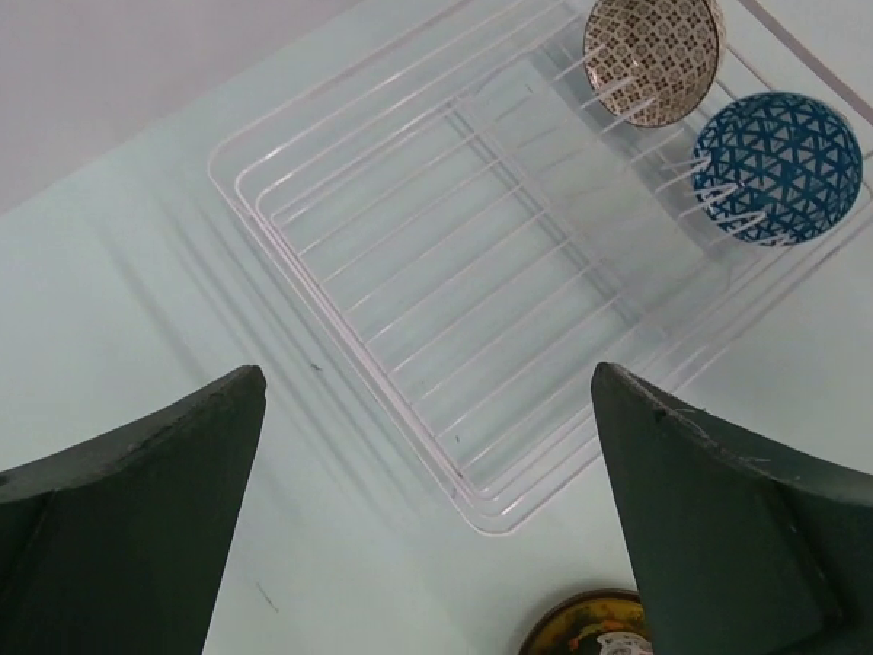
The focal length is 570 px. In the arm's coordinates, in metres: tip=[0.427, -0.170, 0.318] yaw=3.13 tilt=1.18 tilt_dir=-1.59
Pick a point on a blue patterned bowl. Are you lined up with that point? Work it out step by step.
Blue patterned bowl: at (777, 166)
Going straight down, the gripper lands at: (423, 444)
Offset right in the image ≈ 0.259 m
Offset up in the image ≈ 0.189 m
Image right, in the arm's axes = (cos(yaw), sin(yaw)) = (cos(3.13), sin(3.13)) = (-1.000, 0.012)
Image up, in the arm's axes = (-sin(yaw), cos(yaw)) = (-0.012, -1.000)
Move = offset right * image right + offset up * image up = 0.259 * (-1.000, 0.012) + 0.189 * (-0.012, -1.000) = (-0.261, -0.186) m
New position = tip + move = (0.427, -0.170) + (-0.261, -0.186) = (0.166, -0.356) m
Distance to move = sqrt((-0.261)^2 + (-0.186)^2) = 0.320 m
Lined up (within 0.02 m)? 0.320 >= 0.02, so no
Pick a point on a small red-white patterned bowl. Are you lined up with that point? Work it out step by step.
Small red-white patterned bowl: at (652, 26)
Going straight down, the gripper lands at: (423, 444)
Offset right in the image ≈ 0.178 m
Offset up in the image ≈ 0.308 m
Image right, in the arm's axes = (cos(yaw), sin(yaw)) = (cos(3.13), sin(3.13)) = (-1.000, 0.012)
Image up, in the arm's axes = (-sin(yaw), cos(yaw)) = (-0.012, -1.000)
Move = offset right * image right + offset up * image up = 0.178 * (-1.000, 0.012) + 0.308 * (-0.012, -1.000) = (-0.182, -0.306) m
New position = tip + move = (0.427, -0.170) + (-0.182, -0.306) = (0.245, -0.476) m
Distance to move = sqrt((-0.182)^2 + (-0.306)^2) = 0.356 m
Lined up (within 0.02 m)? 0.356 >= 0.02, so no
